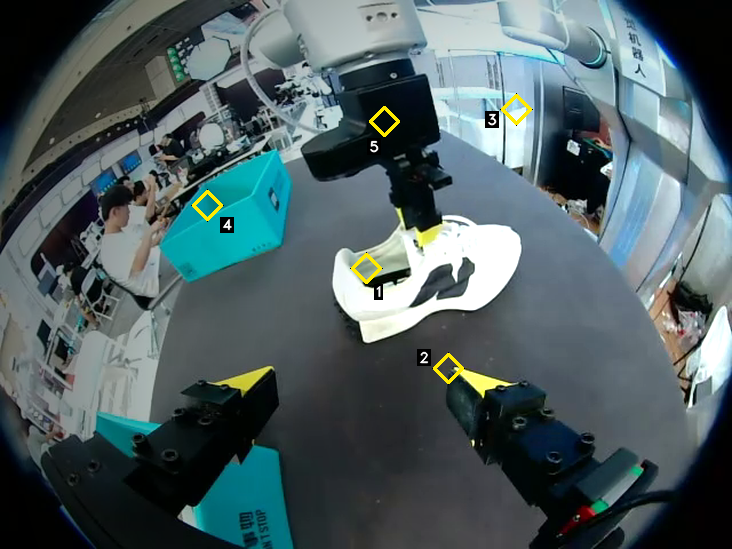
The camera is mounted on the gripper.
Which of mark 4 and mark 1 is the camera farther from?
Mark 4
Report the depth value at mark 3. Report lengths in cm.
About 165.6 cm
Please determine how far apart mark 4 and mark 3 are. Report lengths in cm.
About 278.2 cm
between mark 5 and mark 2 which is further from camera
Mark 2
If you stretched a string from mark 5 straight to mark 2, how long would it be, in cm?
About 27.0 cm
